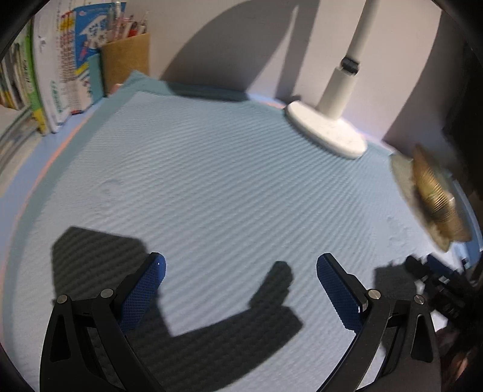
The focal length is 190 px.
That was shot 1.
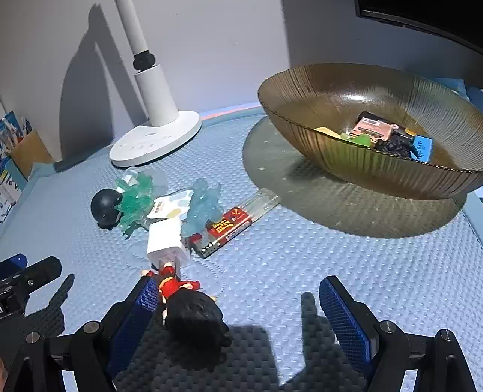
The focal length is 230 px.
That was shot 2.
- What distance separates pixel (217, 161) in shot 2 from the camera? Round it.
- 26 cm.
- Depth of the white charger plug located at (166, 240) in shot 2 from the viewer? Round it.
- 15 cm.
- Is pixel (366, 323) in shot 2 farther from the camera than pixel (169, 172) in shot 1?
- No.
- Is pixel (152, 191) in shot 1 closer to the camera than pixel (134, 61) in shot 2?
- Yes.
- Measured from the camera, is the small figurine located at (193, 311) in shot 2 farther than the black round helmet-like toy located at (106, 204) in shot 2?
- No.
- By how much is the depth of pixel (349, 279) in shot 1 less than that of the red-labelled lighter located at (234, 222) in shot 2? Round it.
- 10 cm.
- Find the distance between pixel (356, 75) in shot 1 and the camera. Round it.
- 26 cm.
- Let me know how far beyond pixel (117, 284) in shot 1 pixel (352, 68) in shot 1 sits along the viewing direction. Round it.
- 11 cm.
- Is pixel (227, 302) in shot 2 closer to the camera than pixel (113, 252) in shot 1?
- No.
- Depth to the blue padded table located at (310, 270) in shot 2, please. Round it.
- 14 cm.
